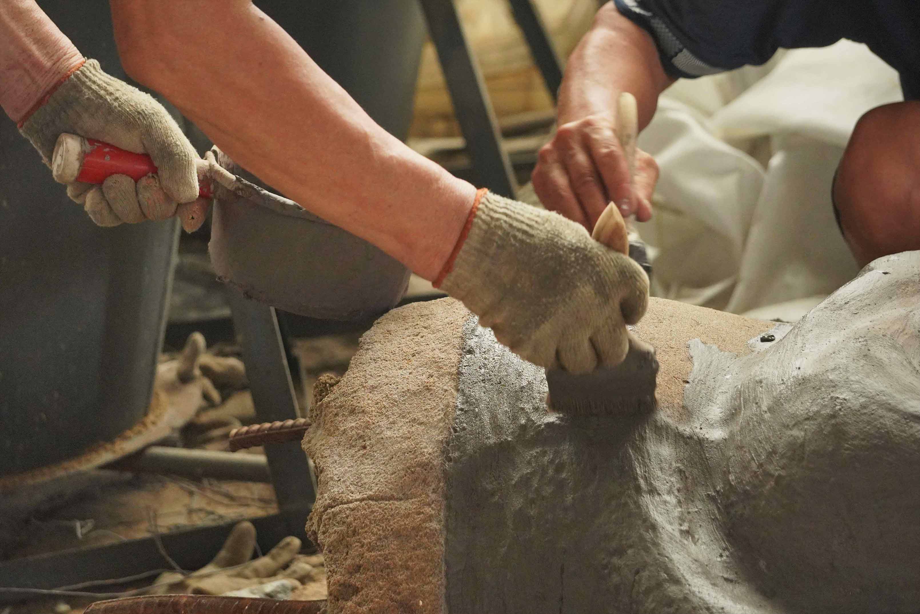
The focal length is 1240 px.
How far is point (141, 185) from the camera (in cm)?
103.3
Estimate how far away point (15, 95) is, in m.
1.040
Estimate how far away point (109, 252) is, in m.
1.434
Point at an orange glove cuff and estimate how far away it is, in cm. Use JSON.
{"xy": [460, 239], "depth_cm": 97.1}
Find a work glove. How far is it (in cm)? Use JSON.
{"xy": [546, 284], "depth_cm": 96.7}
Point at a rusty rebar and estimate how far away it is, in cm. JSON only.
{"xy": [268, 433], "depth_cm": 114.4}
